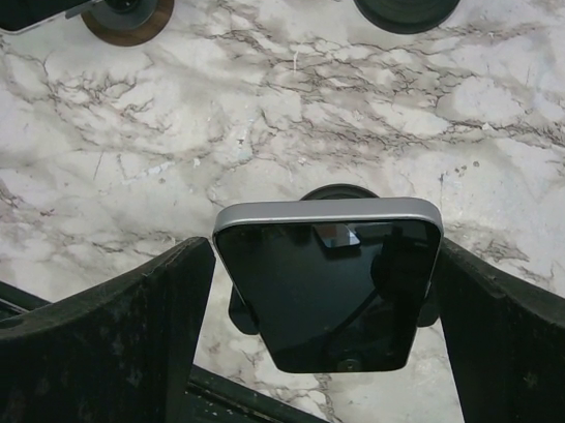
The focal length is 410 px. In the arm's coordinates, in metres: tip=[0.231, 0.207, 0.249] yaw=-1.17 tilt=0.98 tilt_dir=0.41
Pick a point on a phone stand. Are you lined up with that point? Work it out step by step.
Phone stand: pixel (127, 20)
Where the gripper would land if it went straight down: (318, 247)
Offset right in the picture ≈ -0.197 m
Offset up in the picture ≈ 0.218 m
Picture right, in the arm's axes = (cos(yaw), sin(yaw)) = (cos(-1.17), sin(-1.17)) = (0.390, -0.921)
Picture up, in the arm's axes = (-sin(yaw), cos(yaw)) = (0.921, 0.390)
Move = offset right × picture right + offset up × picture up = -0.197 × (0.390, -0.921) + 0.218 × (0.921, 0.390) = (0.124, 0.266) m
Goal = tip + move = (0.231, 0.207) + (0.124, 0.266) = (0.355, 0.473) m
Distance to move = √(0.124² + 0.266²) = 0.293 m
Lined up (within 0.02 m)? 0.293 ≥ 0.02, so no
